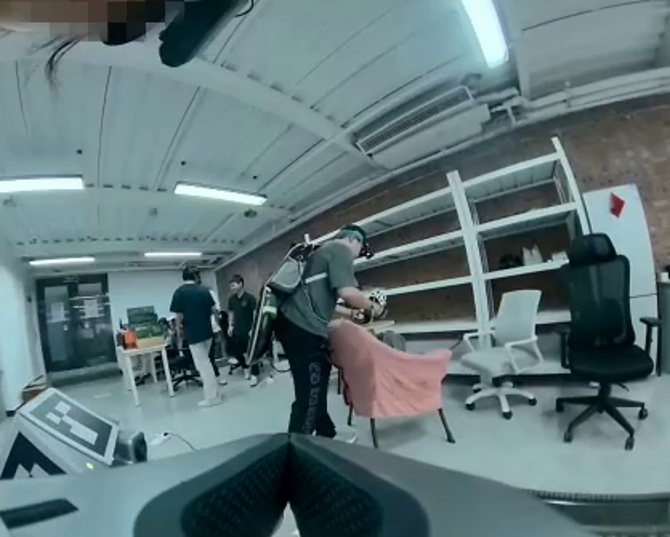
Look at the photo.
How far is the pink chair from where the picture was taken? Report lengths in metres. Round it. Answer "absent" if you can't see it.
1.1m
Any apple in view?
No
